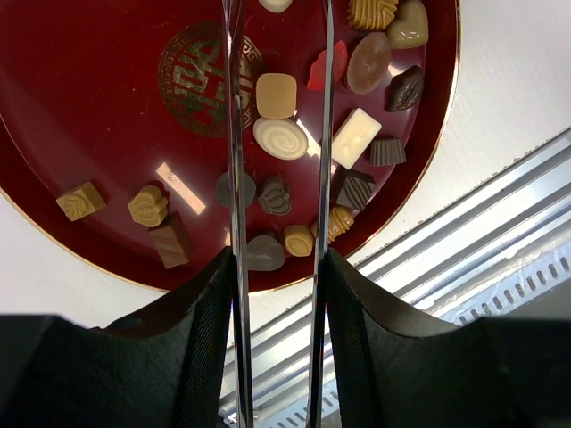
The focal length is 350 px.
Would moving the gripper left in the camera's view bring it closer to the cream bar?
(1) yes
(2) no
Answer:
2
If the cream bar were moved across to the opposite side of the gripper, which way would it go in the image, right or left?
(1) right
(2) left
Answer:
2
